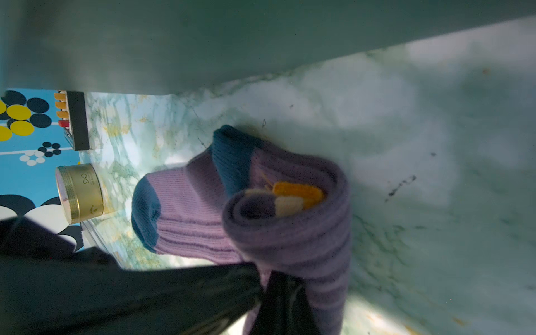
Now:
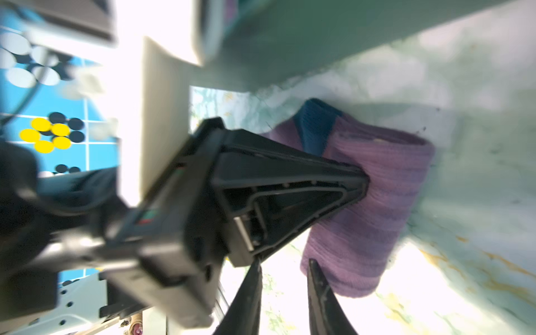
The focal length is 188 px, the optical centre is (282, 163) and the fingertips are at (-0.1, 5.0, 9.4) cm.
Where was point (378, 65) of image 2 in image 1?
[348, 80]
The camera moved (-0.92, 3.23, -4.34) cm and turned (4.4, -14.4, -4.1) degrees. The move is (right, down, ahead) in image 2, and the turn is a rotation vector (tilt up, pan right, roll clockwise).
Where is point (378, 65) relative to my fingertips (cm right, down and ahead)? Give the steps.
In image 1: (348, 80)
Lens distortion: small
Without the rotation = (348, 80) rotated by (-4.4, 14.4, 4.1) degrees = (411, 94)
Parallax in x = 411 - 378 = 33 px
Pixels from centre = 411 - 282 = 129 px
Depth = (focal length · move right - pixels from centre · move ahead) / parallax = (188 · (-0.92) - 129 · (-4.34)) / 33 = (-172.96 - (-559.86)) / 33 = 386.9 / 33 = 11.7 cm
Right of the camera ≈ 5.9 cm
Down from the camera ≈ -5.7 cm
Offset = (right, down, depth) - fingertips = (5.9, -5.7, 11.7) - (-0.1, 5.0, 9.4) = (6.0, -10.7, 2.3) cm
Between the fingers? no
